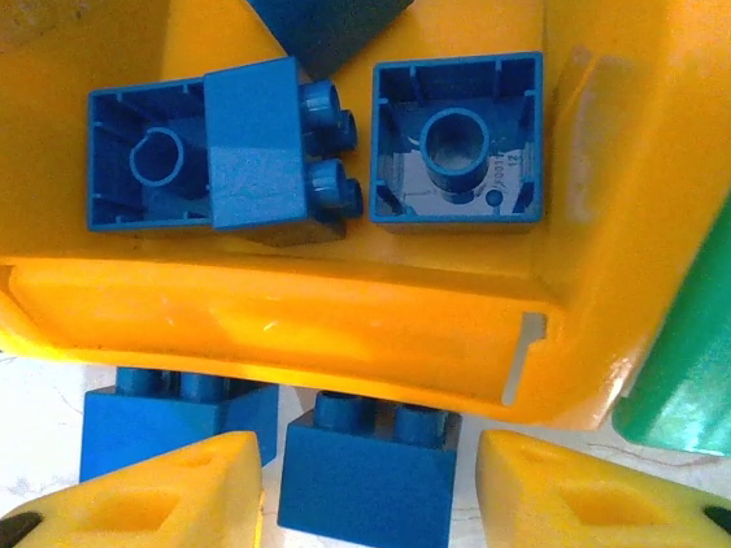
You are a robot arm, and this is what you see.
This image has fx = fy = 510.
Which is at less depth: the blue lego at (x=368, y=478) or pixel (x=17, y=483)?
blue lego at (x=368, y=478)
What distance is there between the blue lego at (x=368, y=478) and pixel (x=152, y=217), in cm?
8
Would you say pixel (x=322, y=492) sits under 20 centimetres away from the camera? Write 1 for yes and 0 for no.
1
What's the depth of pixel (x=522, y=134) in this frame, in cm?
10
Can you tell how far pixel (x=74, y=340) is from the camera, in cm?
10
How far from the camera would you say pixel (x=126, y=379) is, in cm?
11
